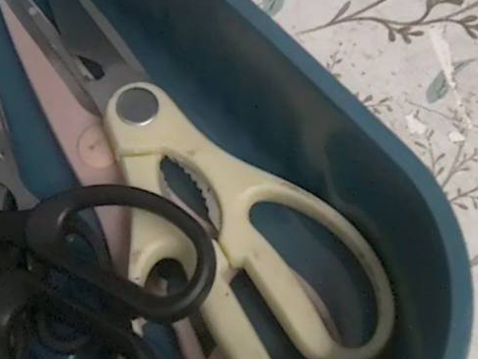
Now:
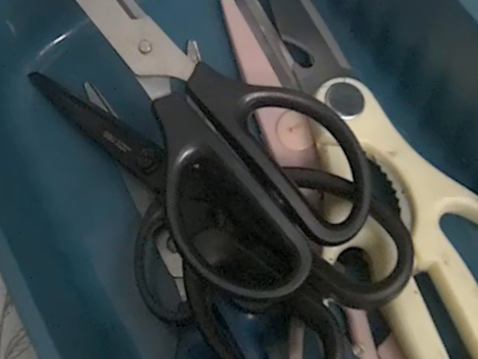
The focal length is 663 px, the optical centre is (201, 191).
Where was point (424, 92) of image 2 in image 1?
[218, 81]
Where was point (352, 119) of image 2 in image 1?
[147, 125]
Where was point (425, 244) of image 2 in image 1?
[234, 240]
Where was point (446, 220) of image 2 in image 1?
[257, 210]
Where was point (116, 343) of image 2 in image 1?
out of view
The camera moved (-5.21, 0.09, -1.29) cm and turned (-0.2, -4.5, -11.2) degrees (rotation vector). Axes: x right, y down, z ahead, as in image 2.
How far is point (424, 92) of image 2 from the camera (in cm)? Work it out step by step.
Same point in image 1: (218, 81)
Lens distortion: small, but non-square pixels can throw off triangulation
Estimated depth ≈ 24.9 cm
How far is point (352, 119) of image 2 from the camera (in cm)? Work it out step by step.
Same point in image 1: (147, 125)
Lens distortion: small, but non-square pixels can throw off triangulation
Estimated depth ≈ 24.9 cm
